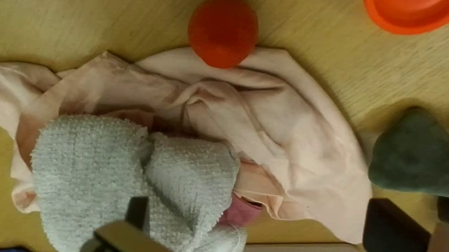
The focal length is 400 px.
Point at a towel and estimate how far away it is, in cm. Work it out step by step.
Location: (104, 162)
Endpoints: (34, 186), (231, 193)
Size in the image = √((231 - 34)² + (193 - 186)²) = 197 px
Physical size ≈ 14.2 cm
Distance from the camera = focal length × physical size / size in the image = 400 × 14.2 / 197 = 28.8 cm
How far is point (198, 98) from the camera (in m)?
0.295
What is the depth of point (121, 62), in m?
0.310
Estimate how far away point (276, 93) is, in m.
0.286
